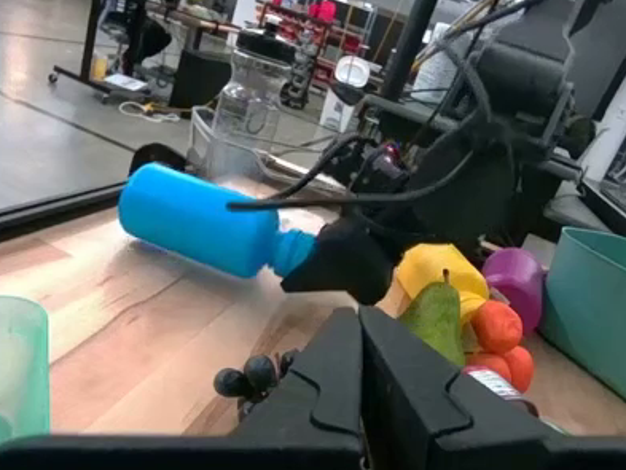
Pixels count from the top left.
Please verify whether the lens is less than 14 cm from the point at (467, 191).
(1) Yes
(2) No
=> 2
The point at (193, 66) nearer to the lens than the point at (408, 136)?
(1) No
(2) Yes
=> 1
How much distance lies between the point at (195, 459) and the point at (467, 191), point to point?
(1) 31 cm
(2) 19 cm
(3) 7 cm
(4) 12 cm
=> 1
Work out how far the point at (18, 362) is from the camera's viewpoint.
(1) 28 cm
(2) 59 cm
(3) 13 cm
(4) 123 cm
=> 1
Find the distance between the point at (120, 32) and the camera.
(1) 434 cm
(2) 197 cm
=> 1
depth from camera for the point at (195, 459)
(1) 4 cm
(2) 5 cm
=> 1
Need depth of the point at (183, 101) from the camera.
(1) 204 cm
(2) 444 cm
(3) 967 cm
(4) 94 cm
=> 2
